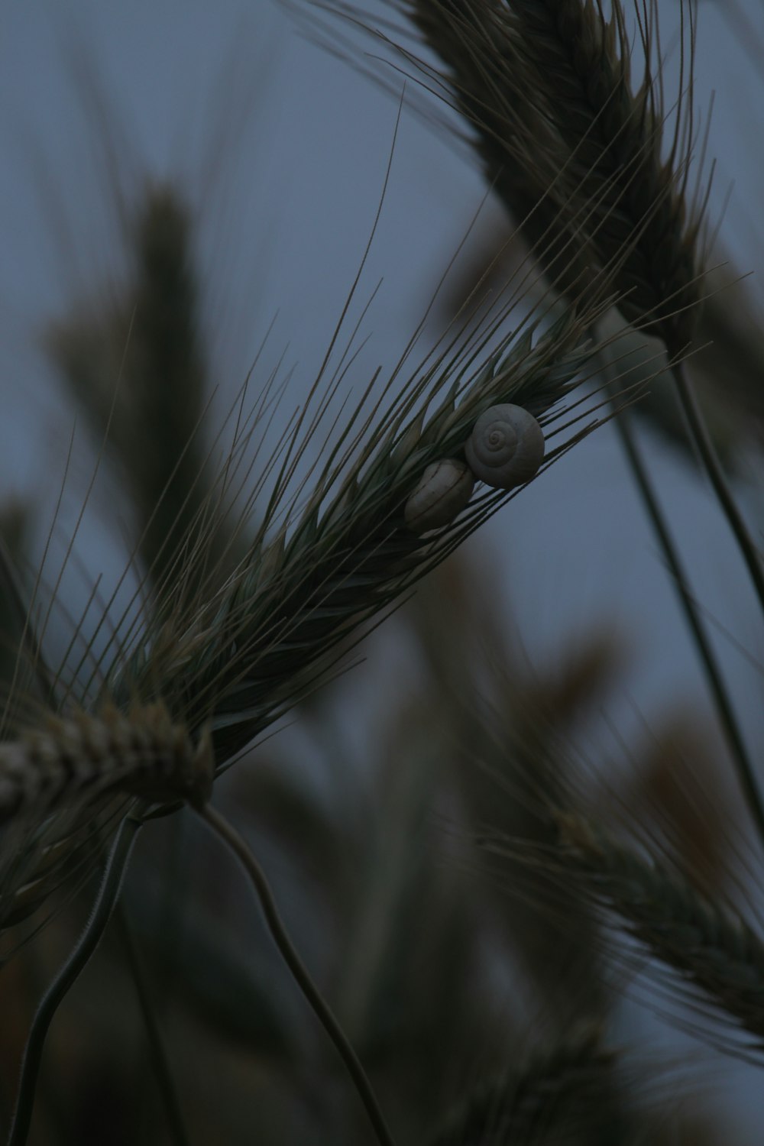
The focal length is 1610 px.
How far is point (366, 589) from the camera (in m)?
0.249
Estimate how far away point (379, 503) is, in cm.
24.5
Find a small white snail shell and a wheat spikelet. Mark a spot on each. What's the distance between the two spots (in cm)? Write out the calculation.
Small white snail shell: at (505, 446), depth ≈ 23.2 cm
Wheat spikelet: at (343, 548), depth ≈ 24.8 cm
Difference across the image ≈ 2.8 cm
Depth difference = 24.8 − 23.2 = 1.6 cm
Straight-line distance = √(difference across the image² + depth difference²) = √(2.8² + 1.6²) = 3.2 cm
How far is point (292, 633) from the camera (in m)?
0.247
